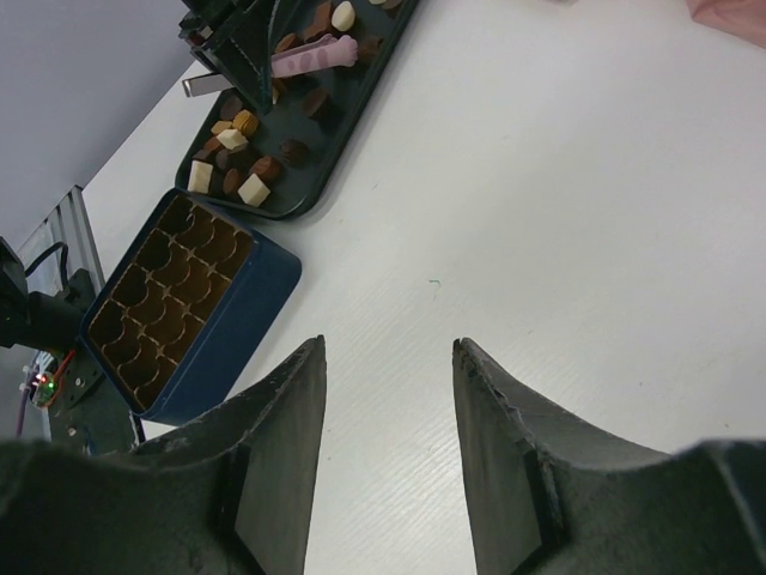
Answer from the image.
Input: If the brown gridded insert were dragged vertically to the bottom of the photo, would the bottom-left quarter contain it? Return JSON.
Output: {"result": "yes"}
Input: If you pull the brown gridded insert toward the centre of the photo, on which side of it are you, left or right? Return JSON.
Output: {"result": "right"}
